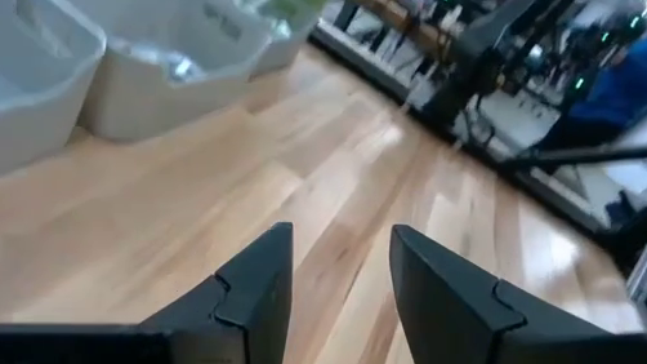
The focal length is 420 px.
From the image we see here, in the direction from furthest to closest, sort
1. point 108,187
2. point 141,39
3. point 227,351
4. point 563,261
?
point 563,261
point 141,39
point 108,187
point 227,351

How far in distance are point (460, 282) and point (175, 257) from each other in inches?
9.17

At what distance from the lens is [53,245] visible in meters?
0.23

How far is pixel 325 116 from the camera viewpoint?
1.801ft

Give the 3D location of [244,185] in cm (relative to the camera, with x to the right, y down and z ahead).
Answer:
(-7.0, 0.3, 36.2)

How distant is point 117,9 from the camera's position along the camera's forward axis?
0.40m

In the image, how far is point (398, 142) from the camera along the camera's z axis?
610mm

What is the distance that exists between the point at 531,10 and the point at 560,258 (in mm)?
364

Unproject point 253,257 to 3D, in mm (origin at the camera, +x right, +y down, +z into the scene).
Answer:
(-14, 15, 82)

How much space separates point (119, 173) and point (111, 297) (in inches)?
4.07

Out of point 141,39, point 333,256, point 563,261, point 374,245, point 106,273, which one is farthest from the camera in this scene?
point 563,261

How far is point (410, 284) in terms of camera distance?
0.09m

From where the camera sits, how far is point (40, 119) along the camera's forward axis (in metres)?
0.24

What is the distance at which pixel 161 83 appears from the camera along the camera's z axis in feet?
0.98

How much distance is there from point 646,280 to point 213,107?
650 millimetres

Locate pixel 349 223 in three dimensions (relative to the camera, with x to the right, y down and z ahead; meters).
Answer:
(0.024, 0.040, 0.399)

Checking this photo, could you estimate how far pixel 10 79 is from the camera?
0.988 feet

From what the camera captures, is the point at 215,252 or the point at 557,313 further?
the point at 215,252

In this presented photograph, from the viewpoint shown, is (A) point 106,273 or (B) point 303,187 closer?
(A) point 106,273

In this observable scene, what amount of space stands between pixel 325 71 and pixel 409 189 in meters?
0.27

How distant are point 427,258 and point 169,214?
0.25 meters

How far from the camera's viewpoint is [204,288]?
6.9 centimetres

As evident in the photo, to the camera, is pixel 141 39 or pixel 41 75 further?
pixel 141 39
